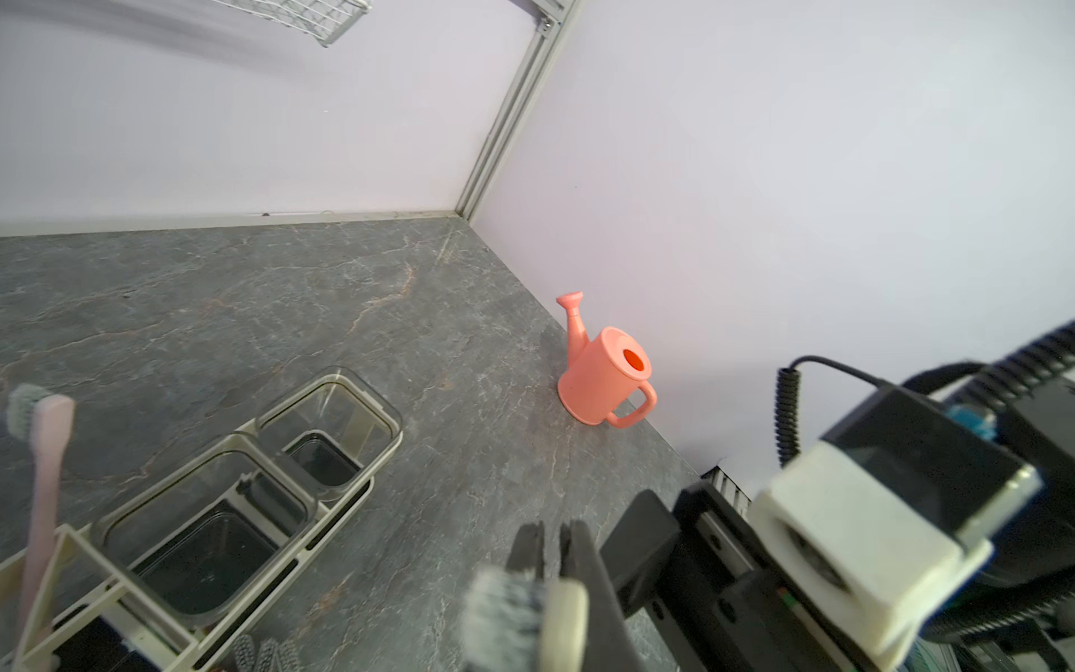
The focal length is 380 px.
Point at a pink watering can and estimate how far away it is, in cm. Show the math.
Pixel: (610, 369)
Endpoints: (568, 360), (648, 359)
Size in the image = √((648 - 568)² + (360 - 359)²) = 80 px
True size ≈ 12.0 cm
Depth = focal length × true size / size in the image = 380 × 12.0 / 80 = 57.0 cm
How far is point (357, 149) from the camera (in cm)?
56.2
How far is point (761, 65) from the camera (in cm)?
54.8
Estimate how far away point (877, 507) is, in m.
0.07
